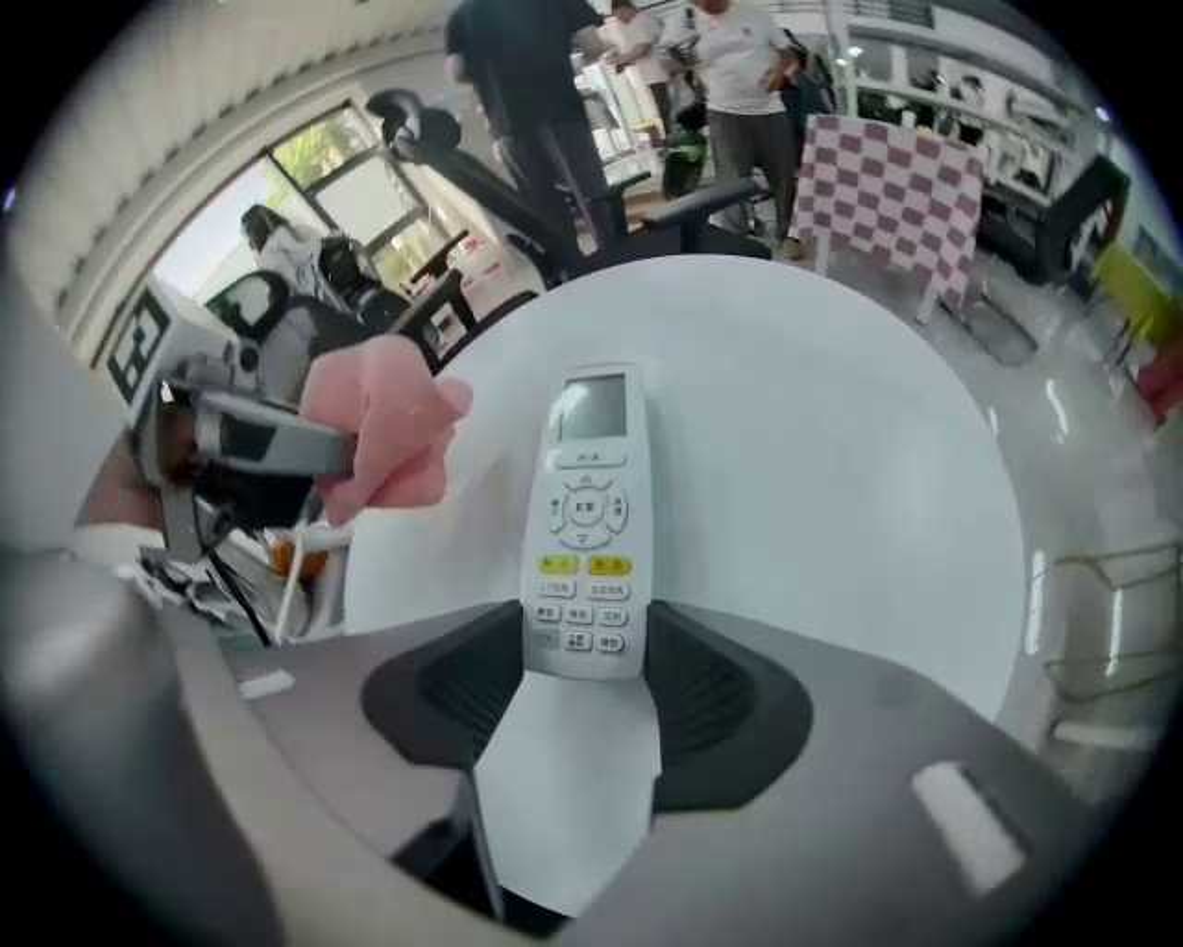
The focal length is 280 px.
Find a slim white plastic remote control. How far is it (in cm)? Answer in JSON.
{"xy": [588, 528], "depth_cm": 10.5}
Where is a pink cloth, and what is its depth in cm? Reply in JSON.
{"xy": [376, 389], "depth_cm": 12.3}
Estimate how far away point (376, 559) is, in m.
0.208
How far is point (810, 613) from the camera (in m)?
0.087
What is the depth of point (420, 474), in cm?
15.1
